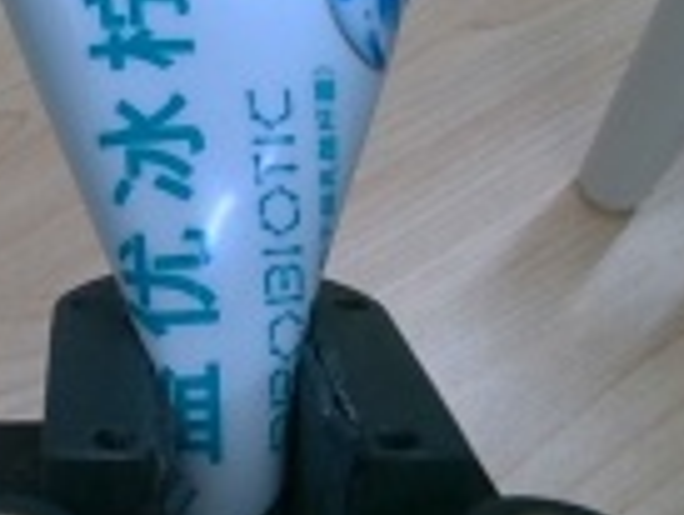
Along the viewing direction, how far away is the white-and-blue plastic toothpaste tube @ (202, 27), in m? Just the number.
0.085

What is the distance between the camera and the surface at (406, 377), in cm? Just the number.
9.1

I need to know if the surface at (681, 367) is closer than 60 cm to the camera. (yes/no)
yes

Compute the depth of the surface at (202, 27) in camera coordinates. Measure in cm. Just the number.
8.5

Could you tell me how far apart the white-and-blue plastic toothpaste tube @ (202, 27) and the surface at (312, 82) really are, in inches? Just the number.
0.4

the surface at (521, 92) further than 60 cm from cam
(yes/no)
no

